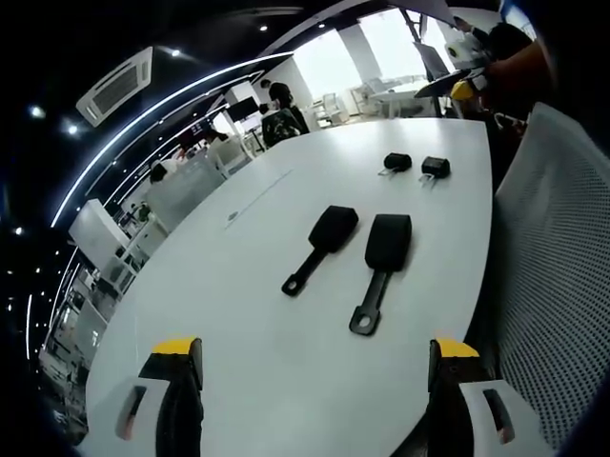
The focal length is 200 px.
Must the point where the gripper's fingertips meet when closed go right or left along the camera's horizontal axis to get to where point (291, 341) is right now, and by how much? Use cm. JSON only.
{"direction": "left", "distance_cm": 3.1}

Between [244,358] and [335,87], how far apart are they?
5142 millimetres

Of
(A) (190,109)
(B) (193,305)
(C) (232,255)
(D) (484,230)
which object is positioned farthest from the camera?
(A) (190,109)

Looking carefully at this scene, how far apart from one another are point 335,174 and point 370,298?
0.331m

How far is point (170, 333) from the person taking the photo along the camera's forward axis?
30.4cm

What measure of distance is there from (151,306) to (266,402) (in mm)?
489

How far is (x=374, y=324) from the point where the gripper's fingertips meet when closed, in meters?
0.091

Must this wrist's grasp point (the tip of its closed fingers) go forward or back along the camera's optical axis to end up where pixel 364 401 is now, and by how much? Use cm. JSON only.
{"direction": "forward", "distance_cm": 2.0}

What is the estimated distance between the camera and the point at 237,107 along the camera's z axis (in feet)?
8.526

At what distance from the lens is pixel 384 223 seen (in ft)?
0.781

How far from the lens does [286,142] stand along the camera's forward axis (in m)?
0.994

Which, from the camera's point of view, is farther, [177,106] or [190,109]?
[190,109]

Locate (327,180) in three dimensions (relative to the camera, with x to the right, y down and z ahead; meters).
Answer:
(0.028, -0.144, 0.448)

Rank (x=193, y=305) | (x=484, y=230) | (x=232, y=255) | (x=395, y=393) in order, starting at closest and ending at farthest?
(x=395, y=393), (x=484, y=230), (x=193, y=305), (x=232, y=255)

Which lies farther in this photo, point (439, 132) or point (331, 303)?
point (439, 132)

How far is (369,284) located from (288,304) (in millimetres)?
106

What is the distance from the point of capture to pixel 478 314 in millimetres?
139

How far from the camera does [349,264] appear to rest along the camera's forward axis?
256 mm

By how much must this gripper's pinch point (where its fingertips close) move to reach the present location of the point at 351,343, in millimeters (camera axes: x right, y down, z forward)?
(33, 42, 68)

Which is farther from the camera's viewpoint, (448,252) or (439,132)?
(439,132)

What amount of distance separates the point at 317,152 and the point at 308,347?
1.973ft

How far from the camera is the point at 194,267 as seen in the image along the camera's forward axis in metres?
0.440

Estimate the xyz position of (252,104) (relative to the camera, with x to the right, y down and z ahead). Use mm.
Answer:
(-1041, -2306, 2653)

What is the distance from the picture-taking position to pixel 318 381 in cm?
16.6

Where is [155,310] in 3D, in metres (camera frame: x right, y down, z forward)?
(-0.419, 0.178, 0.389)

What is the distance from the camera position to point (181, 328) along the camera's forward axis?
0.983 ft

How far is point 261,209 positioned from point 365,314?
0.377 metres
